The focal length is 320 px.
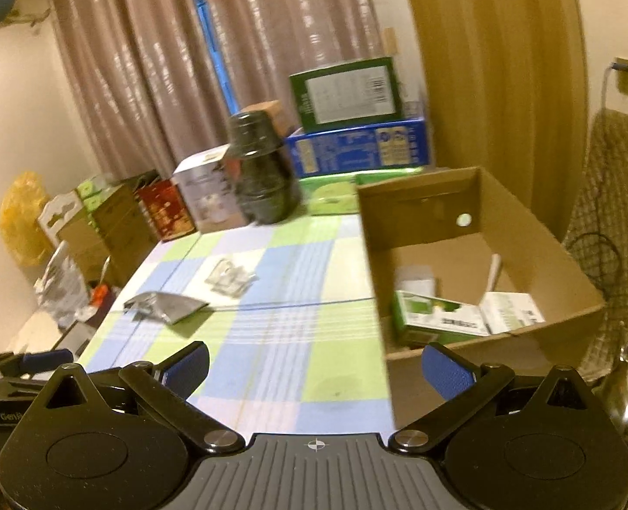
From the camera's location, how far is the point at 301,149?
2.123 feet

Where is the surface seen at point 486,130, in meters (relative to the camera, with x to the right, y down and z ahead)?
(0.446, -0.327, 0.722)

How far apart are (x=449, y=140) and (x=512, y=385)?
2.671 ft

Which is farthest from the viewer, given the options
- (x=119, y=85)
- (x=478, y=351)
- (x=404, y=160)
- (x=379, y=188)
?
(x=119, y=85)

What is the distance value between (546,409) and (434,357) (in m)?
0.056

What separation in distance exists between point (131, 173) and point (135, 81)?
0.630 metres

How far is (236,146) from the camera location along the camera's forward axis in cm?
64.8

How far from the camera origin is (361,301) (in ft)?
1.589

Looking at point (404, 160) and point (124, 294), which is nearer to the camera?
point (404, 160)

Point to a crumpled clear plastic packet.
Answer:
(230, 276)

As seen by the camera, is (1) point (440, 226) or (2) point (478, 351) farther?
(1) point (440, 226)

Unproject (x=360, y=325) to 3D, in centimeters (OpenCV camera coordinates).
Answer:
(6.5, 9.9, 44.7)

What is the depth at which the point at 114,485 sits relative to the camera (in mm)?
36

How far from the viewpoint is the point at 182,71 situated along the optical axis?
1421 mm

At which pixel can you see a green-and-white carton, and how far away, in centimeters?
(438,320), 33.7 centimeters

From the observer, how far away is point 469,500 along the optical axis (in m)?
0.037

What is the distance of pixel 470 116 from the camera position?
0.709 metres

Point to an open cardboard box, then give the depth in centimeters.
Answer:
(577, 278), 24.5 centimeters

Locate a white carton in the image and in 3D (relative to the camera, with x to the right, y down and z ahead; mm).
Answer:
[512, 314], at (236, 68, 332)

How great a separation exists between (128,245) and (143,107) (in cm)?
79.0

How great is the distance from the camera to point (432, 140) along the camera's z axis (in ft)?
2.506

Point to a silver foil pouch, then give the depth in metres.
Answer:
(163, 306), 0.516 metres
